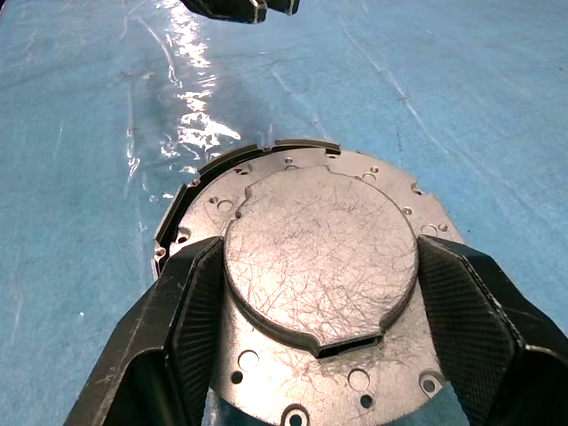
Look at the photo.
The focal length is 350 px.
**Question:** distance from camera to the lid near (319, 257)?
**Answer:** 9.4 centimetres.

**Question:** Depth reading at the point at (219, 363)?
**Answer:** 8.3 centimetres.

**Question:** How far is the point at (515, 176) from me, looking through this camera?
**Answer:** 17.6 centimetres.

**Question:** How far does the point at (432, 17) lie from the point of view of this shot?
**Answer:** 31.0 centimetres.

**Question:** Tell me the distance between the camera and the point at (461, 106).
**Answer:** 21.6 centimetres.

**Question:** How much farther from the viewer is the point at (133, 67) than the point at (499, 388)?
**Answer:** 21.4 centimetres.

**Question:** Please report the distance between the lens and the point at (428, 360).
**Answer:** 8.4 centimetres.

